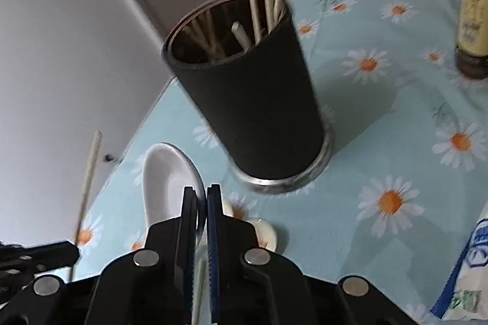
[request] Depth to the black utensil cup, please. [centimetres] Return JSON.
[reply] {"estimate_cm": 22.8}
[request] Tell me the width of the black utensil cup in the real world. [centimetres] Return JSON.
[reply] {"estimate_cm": 9.3}
